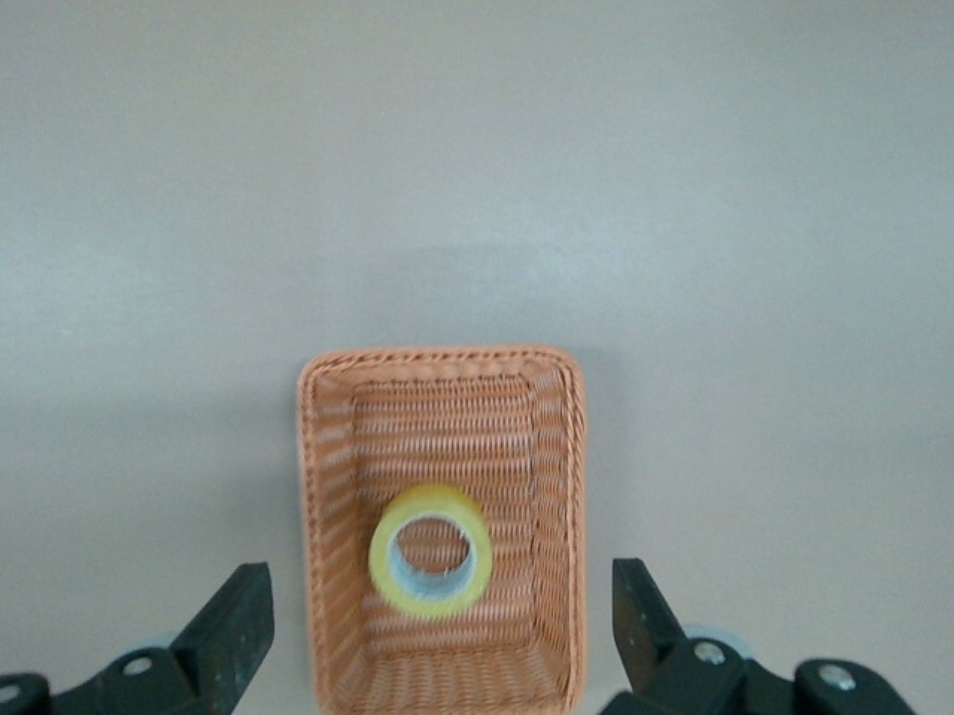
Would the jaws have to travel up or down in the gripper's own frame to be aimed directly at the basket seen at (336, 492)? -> down
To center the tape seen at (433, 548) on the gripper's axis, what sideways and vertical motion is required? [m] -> left by 0.031, then down by 0.163
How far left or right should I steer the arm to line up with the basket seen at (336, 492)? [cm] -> left by 11.5
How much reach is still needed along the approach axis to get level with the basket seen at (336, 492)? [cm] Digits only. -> 34.2
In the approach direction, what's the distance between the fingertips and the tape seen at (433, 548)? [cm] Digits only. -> 36.7
